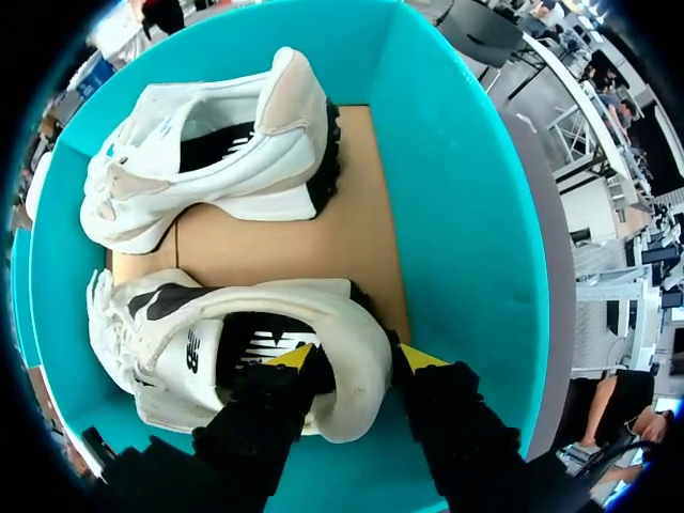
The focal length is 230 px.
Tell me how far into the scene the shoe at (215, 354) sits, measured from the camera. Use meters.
About 0.087 m
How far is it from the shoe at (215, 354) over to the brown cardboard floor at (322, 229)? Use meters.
About 0.128 m
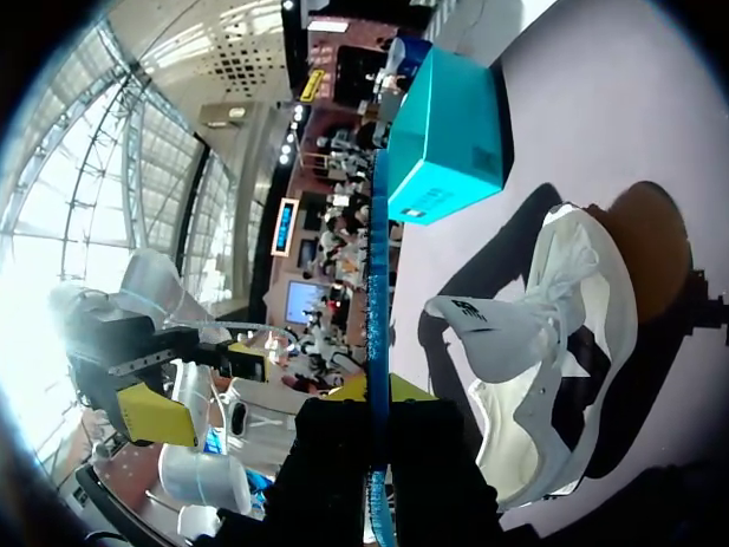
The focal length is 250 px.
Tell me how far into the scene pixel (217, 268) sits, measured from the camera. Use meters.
About 5.838 m
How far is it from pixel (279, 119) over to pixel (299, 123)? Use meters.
About 0.551 m
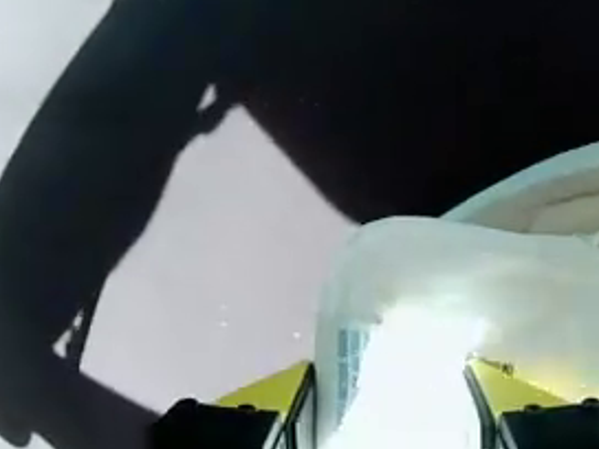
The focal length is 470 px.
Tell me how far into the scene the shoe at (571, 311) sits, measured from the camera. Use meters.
About 0.109 m
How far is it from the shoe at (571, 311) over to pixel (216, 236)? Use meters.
About 0.149 m
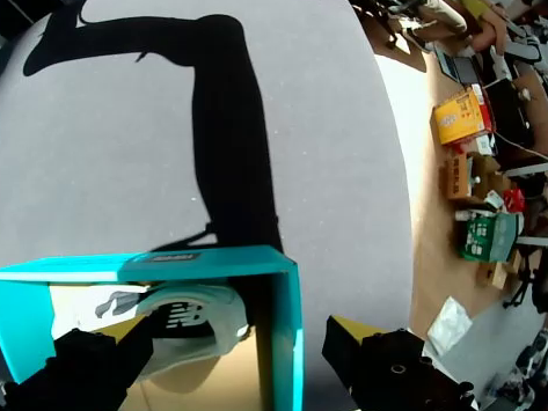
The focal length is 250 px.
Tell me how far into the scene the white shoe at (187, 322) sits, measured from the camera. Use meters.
About 0.247 m
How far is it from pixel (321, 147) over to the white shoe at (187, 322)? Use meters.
About 0.287 m
